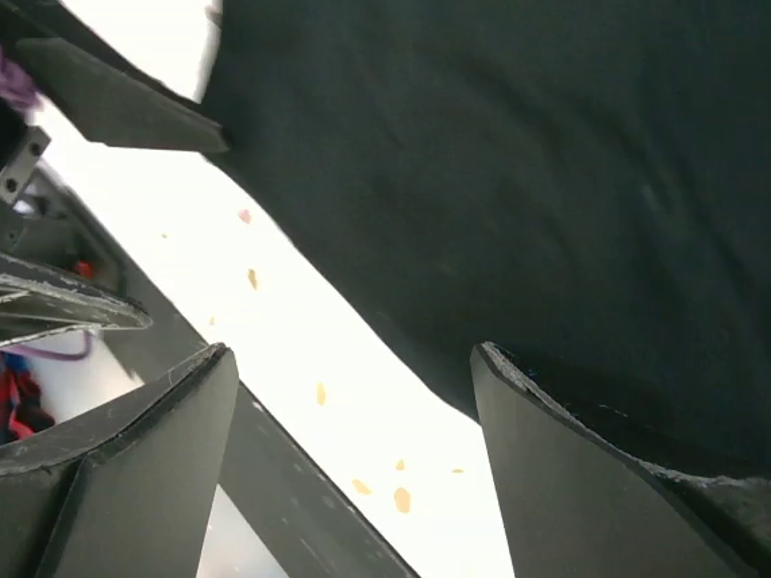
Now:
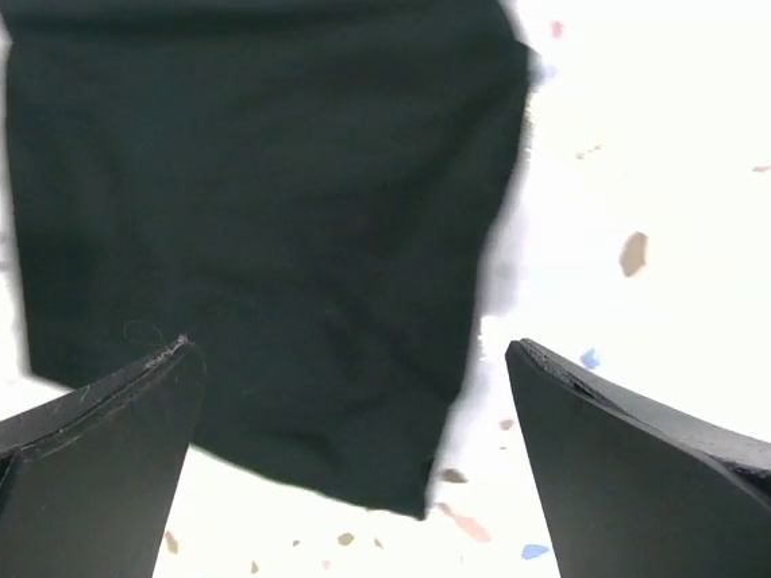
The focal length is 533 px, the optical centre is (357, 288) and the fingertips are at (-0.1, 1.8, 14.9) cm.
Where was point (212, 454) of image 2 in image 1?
[373, 331]
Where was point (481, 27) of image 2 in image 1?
out of view
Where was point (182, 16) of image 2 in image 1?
out of view
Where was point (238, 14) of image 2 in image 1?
out of view
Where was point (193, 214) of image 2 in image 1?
out of view
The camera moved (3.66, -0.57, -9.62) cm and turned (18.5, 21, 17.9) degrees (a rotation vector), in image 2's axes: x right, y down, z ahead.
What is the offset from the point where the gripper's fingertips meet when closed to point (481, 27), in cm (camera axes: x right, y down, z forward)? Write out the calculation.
In image 1: out of view, so can't triangulate
Depth by eye ≈ 20.7 cm
Right of the camera = (x - centre x) × depth / focal length = (481 - 357) × 20.7 / 533 = 4.8 cm
Down from the camera = (y - centre y) × depth / focal length = (27 - 288) × 20.7 / 533 = -10.1 cm
From the fingertips = (right, down, depth) - fingertips = (4.8, -10.1, 20.7) - (-0.1, 1.8, 14.9) = (4.9, -11.9, 5.8) cm
Is that point where the fingertips would close? no
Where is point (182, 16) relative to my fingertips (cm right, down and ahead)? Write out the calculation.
In image 1: out of view, so can't triangulate
Depth by eye ≈ 24.0 cm
Right of the camera ≈ -8.0 cm
Down from the camera ≈ -12.4 cm
From the fingertips = (right, down, depth) - fingertips = (-8.0, -12.4, 24.0) - (-0.1, 1.8, 14.9) = (-7.9, -14.2, 9.1) cm
Is that point where the fingertips would close? no
